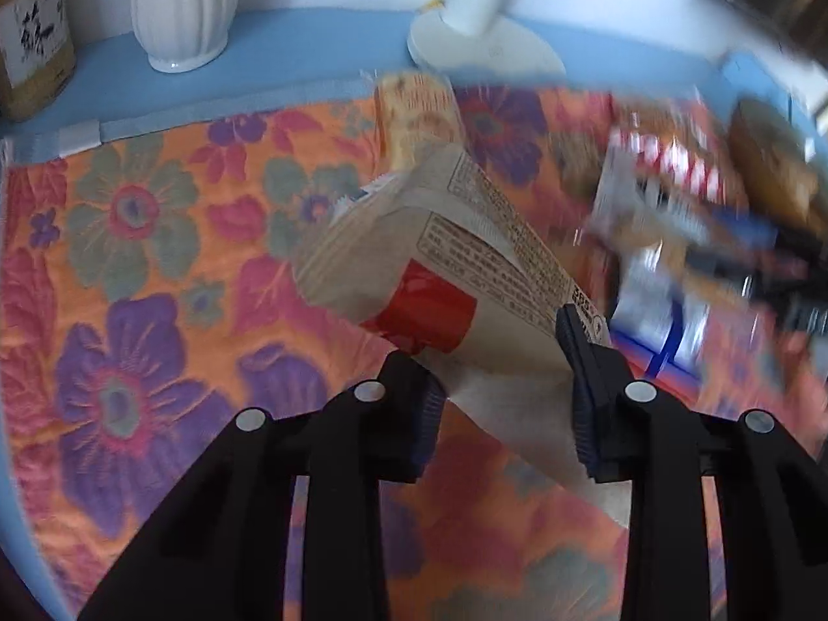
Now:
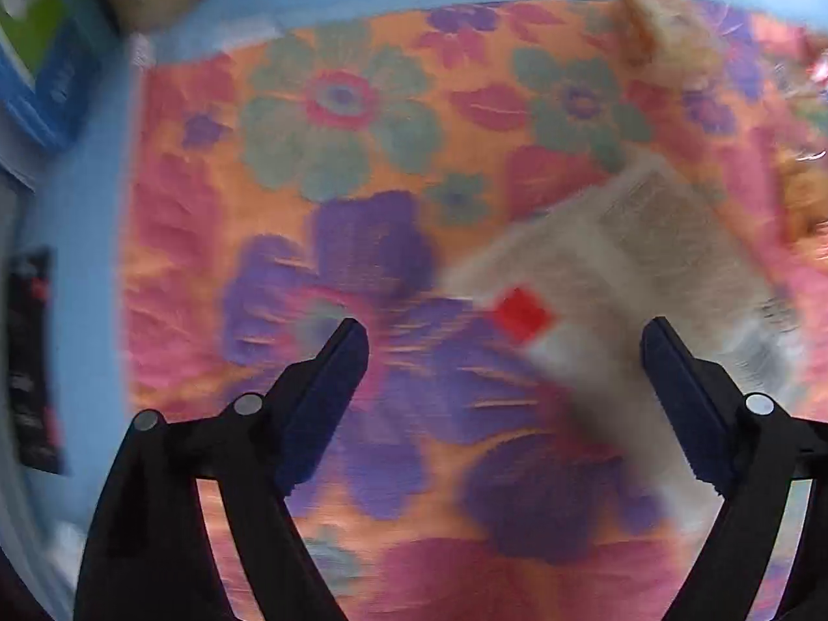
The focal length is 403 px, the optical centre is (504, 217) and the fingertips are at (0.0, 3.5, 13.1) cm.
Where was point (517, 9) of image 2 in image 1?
[284, 117]
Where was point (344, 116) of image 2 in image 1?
[133, 227]
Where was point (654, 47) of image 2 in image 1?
[387, 151]
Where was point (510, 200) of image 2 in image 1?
[239, 305]
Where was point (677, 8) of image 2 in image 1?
[428, 105]
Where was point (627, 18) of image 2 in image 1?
[377, 120]
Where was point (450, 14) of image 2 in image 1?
[227, 125]
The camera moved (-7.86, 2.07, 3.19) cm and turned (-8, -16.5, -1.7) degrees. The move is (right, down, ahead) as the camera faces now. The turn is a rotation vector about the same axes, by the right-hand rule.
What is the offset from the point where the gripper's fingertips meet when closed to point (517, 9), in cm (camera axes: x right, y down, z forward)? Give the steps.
Match in image 1: (284, 117)
Lens distortion: too large to triangulate
Depth ≈ 21.5 cm
Right of the camera ≈ 0.8 cm
Down from the camera ≈ -12.3 cm
From the fingertips = (right, down, depth) - fingertips = (0.8, -12.3, 21.5) - (0.0, 3.5, 13.1) = (0.8, -15.8, 8.4) cm
Between the fingers? no
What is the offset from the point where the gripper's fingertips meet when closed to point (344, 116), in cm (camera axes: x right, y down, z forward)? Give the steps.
Match in image 1: (133, 227)
Lens distortion: too large to triangulate
Depth ≈ 16.4 cm
Right of the camera ≈ -7.0 cm
Down from the camera ≈ -4.4 cm
From the fingertips = (right, down, depth) - fingertips = (-7.0, -4.4, 16.4) - (0.0, 3.5, 13.1) = (-7.0, -7.9, 3.3) cm
Between the fingers? no
